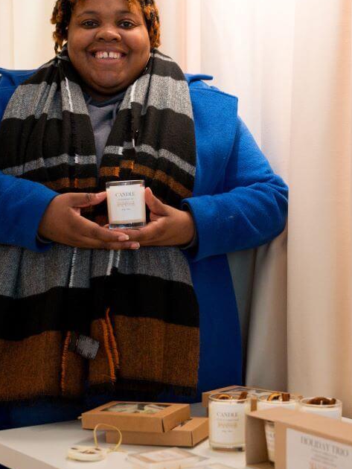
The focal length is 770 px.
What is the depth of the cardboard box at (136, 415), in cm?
130.3
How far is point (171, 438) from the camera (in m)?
1.281
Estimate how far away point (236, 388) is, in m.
1.417
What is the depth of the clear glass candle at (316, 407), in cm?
124.1
